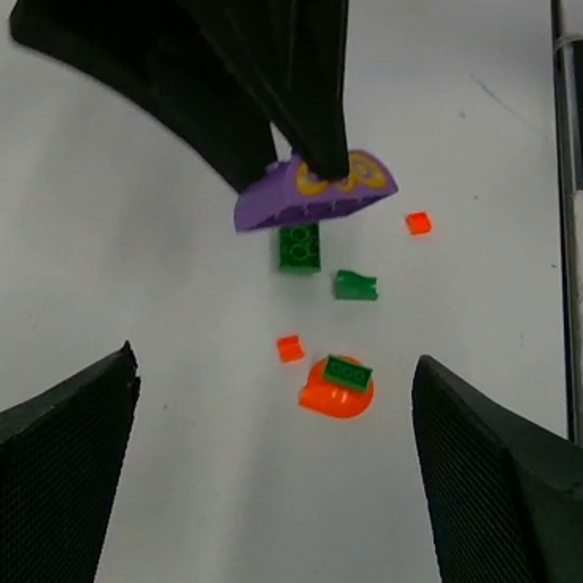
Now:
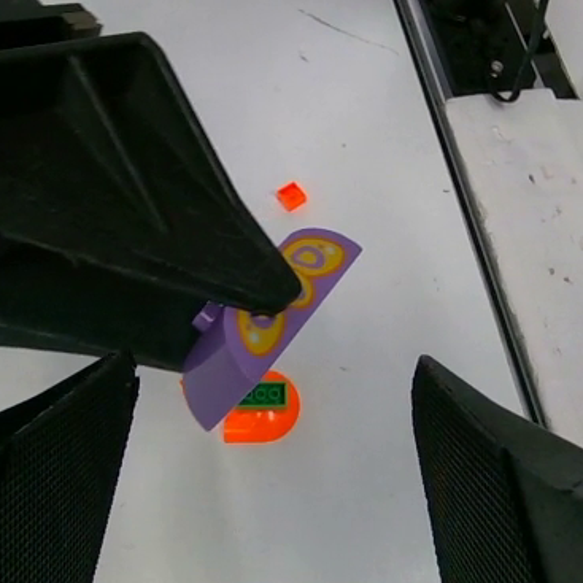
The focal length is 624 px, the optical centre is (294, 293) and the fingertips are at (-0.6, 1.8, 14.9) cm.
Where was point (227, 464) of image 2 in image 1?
[295, 424]
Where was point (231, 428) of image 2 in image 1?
[307, 394]
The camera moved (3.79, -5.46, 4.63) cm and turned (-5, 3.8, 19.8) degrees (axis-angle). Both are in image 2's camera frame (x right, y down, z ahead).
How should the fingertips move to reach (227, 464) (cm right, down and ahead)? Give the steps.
Match in image 1: (295, 424)
Lens distortion: small
Corrected for the turn = (295, 424) rotated by (5, -3.8, -19.8) degrees = (289, 368)
Disparity in y = 368 - 464 = -96 px
Pixels from centre = 368 - 293 = 75 px
Depth = (focal length · move down - pixels from centre · move ahead) / disparity = (624 · (-5.46) - 75 · 4.63) / (-96) = (-3407.04 - 347.25) / (-96) = -3754.29 / (-96) = 39.1 cm
Right of the camera = (x - centre x) · depth / focal length = (227 - 294) · 39.1 / 624 = -4.2 cm
Down from the camera = (y - centre y) · depth / focal length = (464 - 293) · 39.1 / 624 = 10.7 cm
From the fingertips = (right, down, depth) - fingertips = (-4.2, 10.7, 39.1) - (-0.6, 1.8, 14.9) = (-3.6, 8.9, 24.2) cm
If I closed now, would that point be between the fingertips? no
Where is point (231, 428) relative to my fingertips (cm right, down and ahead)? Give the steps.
Match in image 1: (307, 394)
Lens distortion: small
Corrected for the turn = (307, 394) rotated by (5, -3.8, -19.8) degrees = (290, 337)
Disparity in y = 337 - 428 = -91 px
Pixels from centre = 337 - 293 = 44 px
Depth = (focal length · move down - pixels from centre · move ahead) / disparity = (624 · (-5.46) - 44 · 4.63) / (-91) = (-3407.04 - 203.72) / (-91) = -3610.76 / (-91) = 39.7 cm
Right of the camera = (x - centre x) · depth / focal length = (231 - 294) · 39.7 / 624 = -4.0 cm
Down from the camera = (y - centre y) · depth / focal length = (428 - 293) · 39.7 / 624 = 8.6 cm
From the fingertips = (right, down, depth) - fingertips = (-4.0, 8.6, 39.7) - (-0.6, 1.8, 14.9) = (-3.4, 6.8, 24.8) cm
If I closed now, would that point be between the fingertips? no
